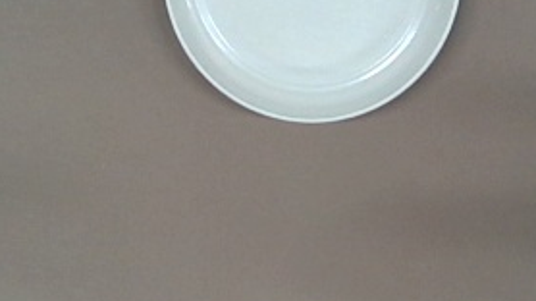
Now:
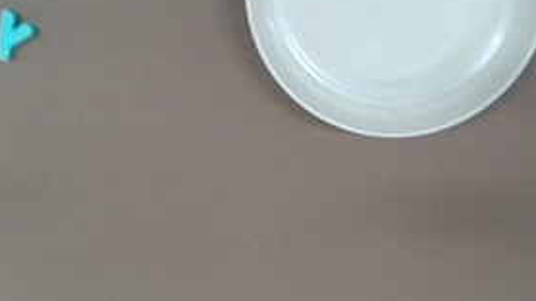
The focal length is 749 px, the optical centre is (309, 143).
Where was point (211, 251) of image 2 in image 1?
[134, 229]
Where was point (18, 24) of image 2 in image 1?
out of view
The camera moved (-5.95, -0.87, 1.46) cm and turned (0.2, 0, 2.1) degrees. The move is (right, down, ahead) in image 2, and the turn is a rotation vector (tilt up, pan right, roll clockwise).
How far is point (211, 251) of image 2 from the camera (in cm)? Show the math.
Same point in image 1: (134, 229)
Lens distortion: small
With the camera's turn undone = (134, 229) rotated by (-0.2, 0, -2.1) degrees = (137, 238)
Parallax in x = 137 - 211 = -74 px
Pixels from centre = 137 - 309 = -172 px
Depth = (focal length * move right - pixels from centre * move ahead) / parallax = (749 * (-5.95) - (-172) * 1.46) / (-74) = (-4456.55 - (-251.12)) / (-74) = -4205.43 / (-74) = 56.8 cm
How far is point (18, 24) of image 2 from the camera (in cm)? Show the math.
Same point in image 1: out of view, so can't triangulate
Estimated depth ≈ 51.3 cm
